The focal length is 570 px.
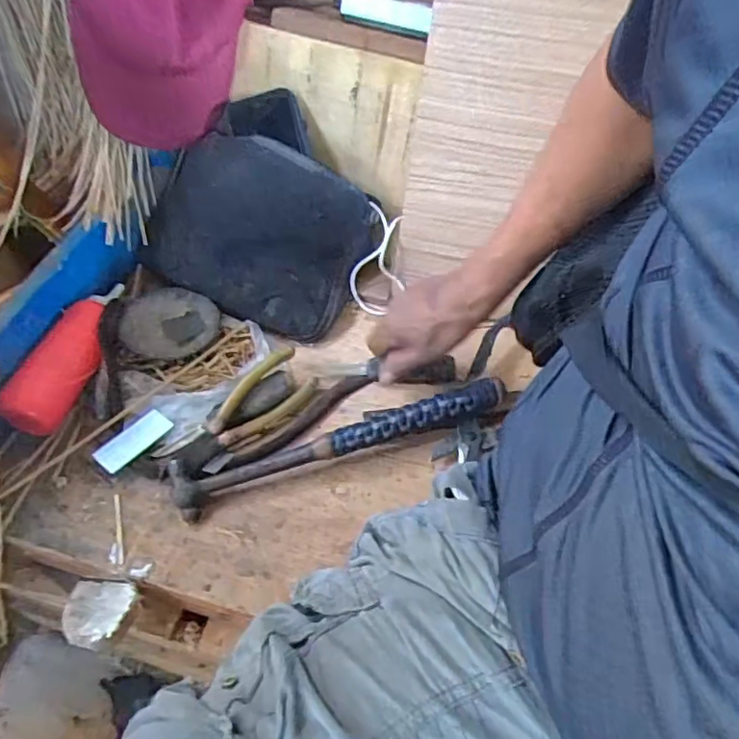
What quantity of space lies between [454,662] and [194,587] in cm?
23.1

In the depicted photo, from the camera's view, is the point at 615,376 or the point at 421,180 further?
the point at 421,180

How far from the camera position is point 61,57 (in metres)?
0.727

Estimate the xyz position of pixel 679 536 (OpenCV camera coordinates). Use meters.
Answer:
(0.115, 0.062, 0.212)

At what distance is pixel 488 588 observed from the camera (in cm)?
32.0

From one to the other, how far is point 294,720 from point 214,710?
48 mm

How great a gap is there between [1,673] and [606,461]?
0.743 metres

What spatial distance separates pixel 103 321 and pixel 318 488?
0.886 ft

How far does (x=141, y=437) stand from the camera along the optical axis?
0.523 metres

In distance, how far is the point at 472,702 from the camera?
0.315 metres

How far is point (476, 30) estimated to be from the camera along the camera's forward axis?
0.498 metres

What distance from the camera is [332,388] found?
1.889ft

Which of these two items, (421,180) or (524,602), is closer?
(524,602)

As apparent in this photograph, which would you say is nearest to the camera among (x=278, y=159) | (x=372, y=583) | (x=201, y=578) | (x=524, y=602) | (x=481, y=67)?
(x=524, y=602)

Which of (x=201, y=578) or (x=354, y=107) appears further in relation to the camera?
(x=354, y=107)

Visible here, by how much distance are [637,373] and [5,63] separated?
84.5cm

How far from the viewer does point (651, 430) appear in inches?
8.90

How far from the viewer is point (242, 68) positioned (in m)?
0.585

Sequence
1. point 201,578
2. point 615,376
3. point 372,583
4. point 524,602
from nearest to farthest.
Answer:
point 615,376 → point 524,602 → point 372,583 → point 201,578

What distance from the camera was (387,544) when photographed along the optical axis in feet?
1.253

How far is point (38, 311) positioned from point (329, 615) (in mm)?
406

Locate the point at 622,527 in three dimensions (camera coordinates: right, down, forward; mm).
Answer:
(104, 65, 235)

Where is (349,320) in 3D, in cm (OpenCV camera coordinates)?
(-2.2, -5.5, 64.0)
